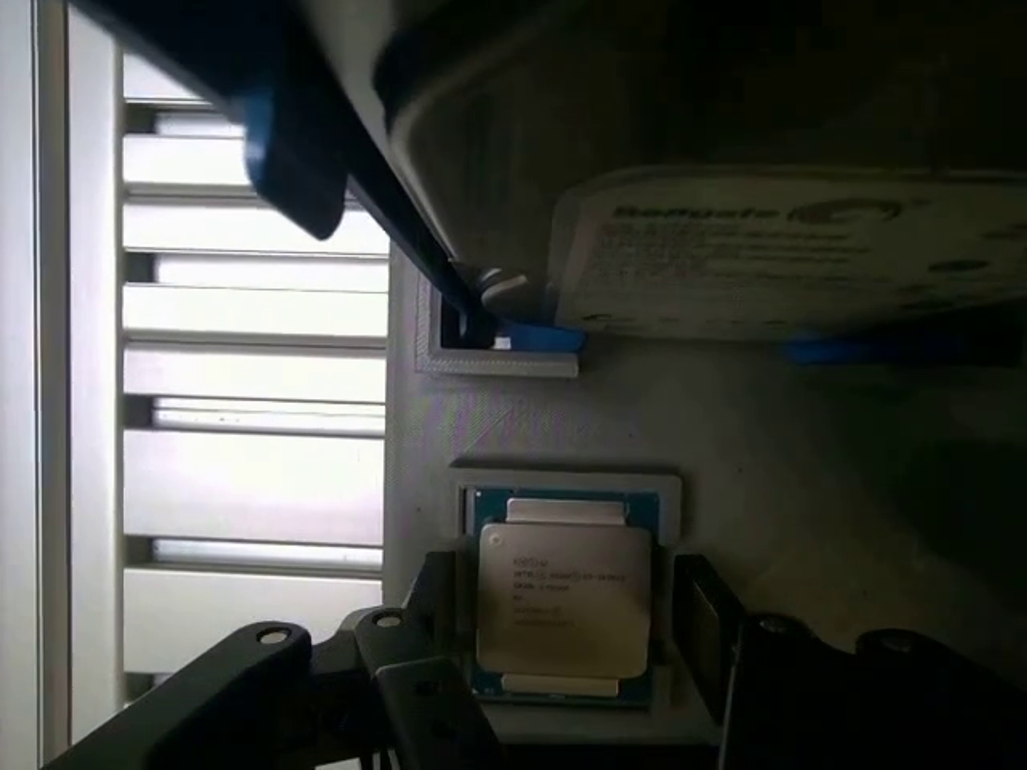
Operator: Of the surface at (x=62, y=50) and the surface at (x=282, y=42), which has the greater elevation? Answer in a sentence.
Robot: It's the surface at (x=282, y=42).
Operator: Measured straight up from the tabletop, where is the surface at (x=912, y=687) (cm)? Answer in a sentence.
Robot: It's 7.7 cm up.
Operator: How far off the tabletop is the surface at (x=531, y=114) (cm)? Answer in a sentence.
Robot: It's 13.1 cm up.
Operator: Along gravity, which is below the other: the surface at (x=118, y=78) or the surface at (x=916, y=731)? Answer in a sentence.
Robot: It's the surface at (x=118, y=78).
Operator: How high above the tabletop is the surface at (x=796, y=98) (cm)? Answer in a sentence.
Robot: Its height is 13.2 cm.
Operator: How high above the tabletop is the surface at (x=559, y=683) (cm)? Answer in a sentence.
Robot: Its height is 1.7 cm.
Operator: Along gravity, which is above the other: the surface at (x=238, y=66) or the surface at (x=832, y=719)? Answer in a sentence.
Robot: It's the surface at (x=238, y=66).
